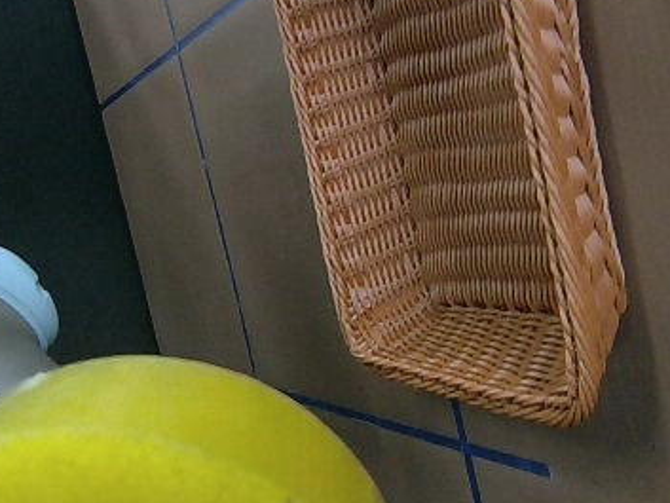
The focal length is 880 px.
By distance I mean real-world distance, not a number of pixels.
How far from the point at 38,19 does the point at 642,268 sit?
112.3 cm

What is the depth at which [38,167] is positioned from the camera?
1.339m

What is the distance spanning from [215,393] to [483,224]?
0.449 m

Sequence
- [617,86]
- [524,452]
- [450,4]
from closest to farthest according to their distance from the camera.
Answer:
[617,86], [450,4], [524,452]

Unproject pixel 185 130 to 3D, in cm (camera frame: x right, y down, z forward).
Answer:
(-17.9, -14.5, 103.5)

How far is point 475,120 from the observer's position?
54.5cm

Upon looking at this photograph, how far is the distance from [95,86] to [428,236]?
2.909 feet

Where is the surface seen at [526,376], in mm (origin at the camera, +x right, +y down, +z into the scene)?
(108, 70, 501)

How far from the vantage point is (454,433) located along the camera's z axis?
67.4cm

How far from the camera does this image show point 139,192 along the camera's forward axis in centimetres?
127.4

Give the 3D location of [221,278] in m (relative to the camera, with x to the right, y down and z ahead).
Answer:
(-0.136, 0.032, 1.047)

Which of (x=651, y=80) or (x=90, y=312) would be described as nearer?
(x=651, y=80)

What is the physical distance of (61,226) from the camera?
135.8 centimetres

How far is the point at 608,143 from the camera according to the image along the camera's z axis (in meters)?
0.465

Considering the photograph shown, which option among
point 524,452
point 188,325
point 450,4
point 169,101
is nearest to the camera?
point 450,4

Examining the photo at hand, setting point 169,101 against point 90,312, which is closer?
point 169,101

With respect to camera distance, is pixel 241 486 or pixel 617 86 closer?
pixel 241 486

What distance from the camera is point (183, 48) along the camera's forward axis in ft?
3.201

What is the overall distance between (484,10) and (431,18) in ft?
0.174

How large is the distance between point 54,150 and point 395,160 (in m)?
0.874

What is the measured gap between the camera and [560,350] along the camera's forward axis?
0.501 meters

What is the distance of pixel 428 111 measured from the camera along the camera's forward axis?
0.582 m

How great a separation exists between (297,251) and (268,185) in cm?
7.4
